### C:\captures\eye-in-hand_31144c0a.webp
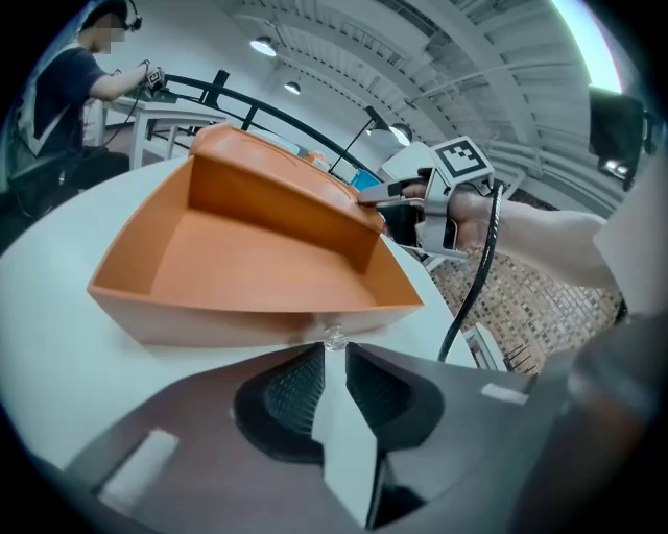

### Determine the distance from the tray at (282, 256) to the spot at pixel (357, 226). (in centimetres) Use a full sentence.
The tray at (282, 256) and the spot at pixel (357, 226) are 10.6 cm apart.

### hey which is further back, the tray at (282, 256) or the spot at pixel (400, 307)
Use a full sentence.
Of the tray at (282, 256) and the spot at pixel (400, 307), the one farther from the camera is the tray at (282, 256).

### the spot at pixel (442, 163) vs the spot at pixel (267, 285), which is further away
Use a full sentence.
Checking the spot at pixel (442, 163) against the spot at pixel (267, 285), the farther from the camera turns out to be the spot at pixel (442, 163).

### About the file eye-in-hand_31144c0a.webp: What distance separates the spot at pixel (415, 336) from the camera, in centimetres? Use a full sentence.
The depth of the spot at pixel (415, 336) is 22.2 cm.

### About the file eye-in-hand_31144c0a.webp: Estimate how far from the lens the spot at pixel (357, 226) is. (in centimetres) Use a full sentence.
The picture puts the spot at pixel (357, 226) at a depth of 20.5 cm.

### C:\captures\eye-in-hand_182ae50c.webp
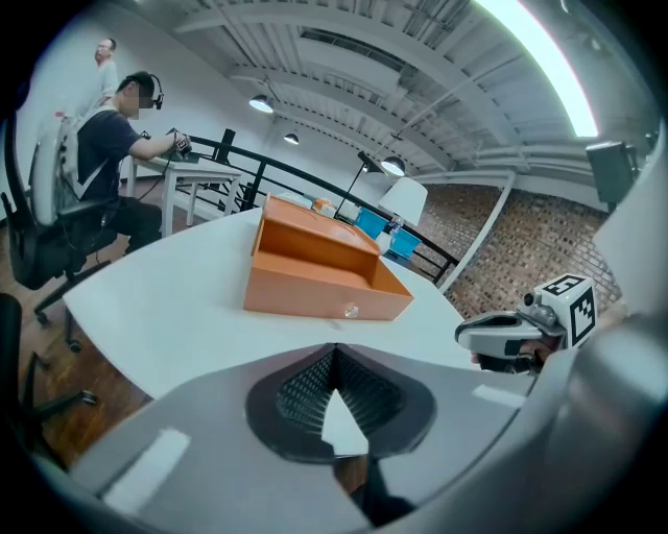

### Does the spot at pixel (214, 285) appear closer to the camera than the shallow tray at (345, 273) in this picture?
yes

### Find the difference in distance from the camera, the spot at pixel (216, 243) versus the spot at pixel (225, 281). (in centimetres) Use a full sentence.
Seen from the camera, the spot at pixel (216, 243) lies further off than the spot at pixel (225, 281) by about 4.9 cm.

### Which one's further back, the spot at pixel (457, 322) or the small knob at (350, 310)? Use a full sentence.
Comparing the small knob at (350, 310) and the spot at pixel (457, 322), the more distant object is the spot at pixel (457, 322).

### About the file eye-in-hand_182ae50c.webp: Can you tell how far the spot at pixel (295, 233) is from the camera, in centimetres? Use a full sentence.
From where the picture was taken, the spot at pixel (295, 233) is about 24.5 cm away.

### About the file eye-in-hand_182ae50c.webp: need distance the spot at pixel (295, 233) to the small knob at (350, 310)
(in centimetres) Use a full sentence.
From the spot at pixel (295, 233) to the small knob at (350, 310) it is 14.7 cm.

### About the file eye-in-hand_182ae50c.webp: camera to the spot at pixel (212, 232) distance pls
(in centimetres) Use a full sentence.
The spot at pixel (212, 232) is at a depth of 23.2 cm.

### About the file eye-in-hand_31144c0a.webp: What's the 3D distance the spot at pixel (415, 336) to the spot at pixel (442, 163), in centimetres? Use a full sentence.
The 3D distance between the spot at pixel (415, 336) and the spot at pixel (442, 163) comes to 24.8 cm.

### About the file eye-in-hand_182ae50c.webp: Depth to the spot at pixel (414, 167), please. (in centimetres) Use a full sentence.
From the lens, the spot at pixel (414, 167) is about 426.6 cm away.

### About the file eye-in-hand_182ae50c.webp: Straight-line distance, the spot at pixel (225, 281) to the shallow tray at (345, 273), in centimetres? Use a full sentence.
The estimated distance from the shallow tray at (345, 273) to the spot at pixel (225, 281) is 21.2 cm.

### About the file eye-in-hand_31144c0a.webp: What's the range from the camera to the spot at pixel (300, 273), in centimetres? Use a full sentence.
The spot at pixel (300, 273) has a depth from the camera of 15.9 cm.

